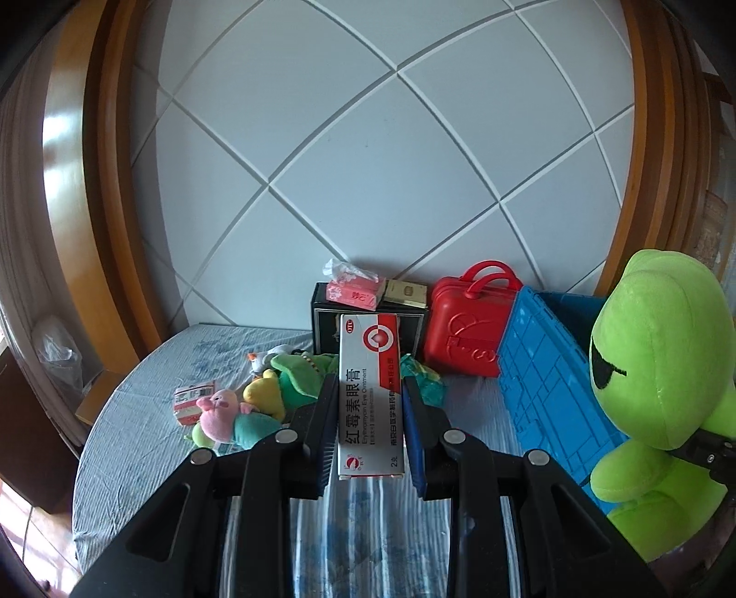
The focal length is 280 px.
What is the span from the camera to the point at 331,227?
0.706 m

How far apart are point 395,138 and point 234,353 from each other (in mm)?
717

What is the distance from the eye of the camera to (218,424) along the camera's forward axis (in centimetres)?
45.3

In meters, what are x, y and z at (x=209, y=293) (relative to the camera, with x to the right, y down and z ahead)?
(-0.504, -0.058, 0.807)

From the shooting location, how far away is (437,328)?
0.668 meters

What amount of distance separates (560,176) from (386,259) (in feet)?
1.896

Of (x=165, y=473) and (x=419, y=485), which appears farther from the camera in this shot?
(x=165, y=473)

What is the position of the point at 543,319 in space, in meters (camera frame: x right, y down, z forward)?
(0.332, 0.014, 0.461)

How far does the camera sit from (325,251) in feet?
2.432

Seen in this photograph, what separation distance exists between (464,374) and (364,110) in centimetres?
71.8

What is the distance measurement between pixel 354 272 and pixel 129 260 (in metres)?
0.681

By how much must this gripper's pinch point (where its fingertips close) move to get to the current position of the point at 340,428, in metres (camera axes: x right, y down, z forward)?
(-0.011, 0.012, -0.024)

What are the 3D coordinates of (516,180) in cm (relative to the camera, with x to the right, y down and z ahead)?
(39.8, -35.0, 62.1)

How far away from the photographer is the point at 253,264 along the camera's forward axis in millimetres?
757

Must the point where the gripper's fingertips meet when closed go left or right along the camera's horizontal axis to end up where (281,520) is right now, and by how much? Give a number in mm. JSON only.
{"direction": "left", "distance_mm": 20}

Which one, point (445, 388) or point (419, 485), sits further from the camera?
point (445, 388)

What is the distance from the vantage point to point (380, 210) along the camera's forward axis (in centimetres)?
68.2

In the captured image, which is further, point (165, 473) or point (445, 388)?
point (445, 388)

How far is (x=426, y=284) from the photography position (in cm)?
79.6

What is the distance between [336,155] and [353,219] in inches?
6.74

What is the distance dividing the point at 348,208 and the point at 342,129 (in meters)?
0.203

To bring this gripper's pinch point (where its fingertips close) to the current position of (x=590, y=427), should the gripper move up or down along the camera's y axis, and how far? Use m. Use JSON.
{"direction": "down", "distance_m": 0.133}

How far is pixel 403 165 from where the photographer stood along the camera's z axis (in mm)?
617

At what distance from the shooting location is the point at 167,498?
48 mm

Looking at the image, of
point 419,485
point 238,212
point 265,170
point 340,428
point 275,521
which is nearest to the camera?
point 275,521

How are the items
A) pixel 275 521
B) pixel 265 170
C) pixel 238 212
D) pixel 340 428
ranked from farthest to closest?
pixel 238 212 → pixel 265 170 → pixel 340 428 → pixel 275 521

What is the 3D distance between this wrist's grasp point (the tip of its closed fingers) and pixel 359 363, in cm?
1.8
